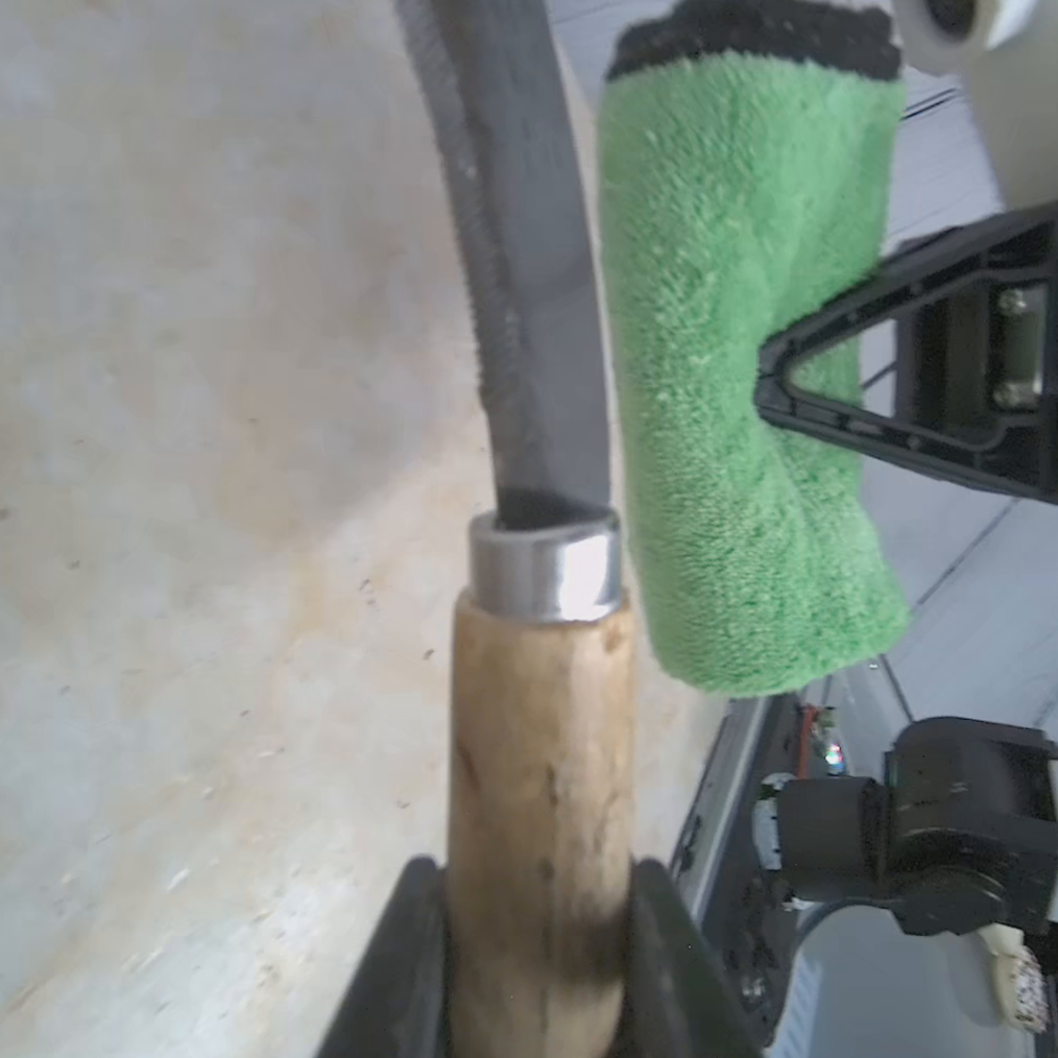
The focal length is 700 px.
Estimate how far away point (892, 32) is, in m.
0.151
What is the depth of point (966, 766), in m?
0.344
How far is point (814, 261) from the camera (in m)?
0.165
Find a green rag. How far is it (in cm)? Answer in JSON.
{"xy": [749, 127], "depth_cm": 14.4}
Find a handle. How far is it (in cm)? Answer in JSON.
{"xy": [539, 779], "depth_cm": 6.6}
